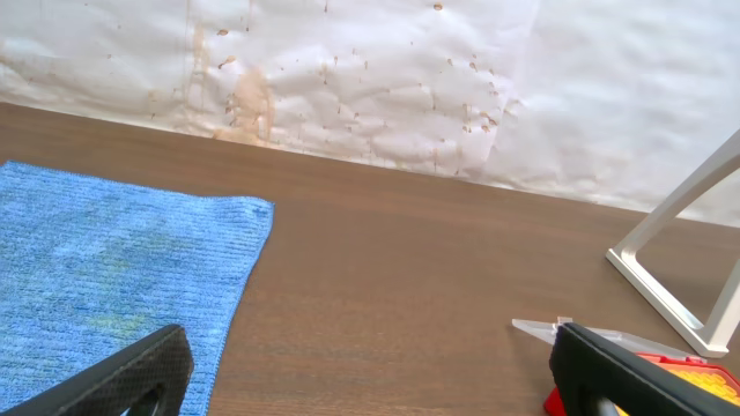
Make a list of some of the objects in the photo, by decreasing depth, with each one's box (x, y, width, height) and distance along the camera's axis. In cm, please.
white metal stand: [606, 131, 134, 226]; 37.1 cm
blue cloth: [0, 162, 274, 253]; 31.3 cm
red and yellow container: [545, 352, 195, 64]; 26.7 cm

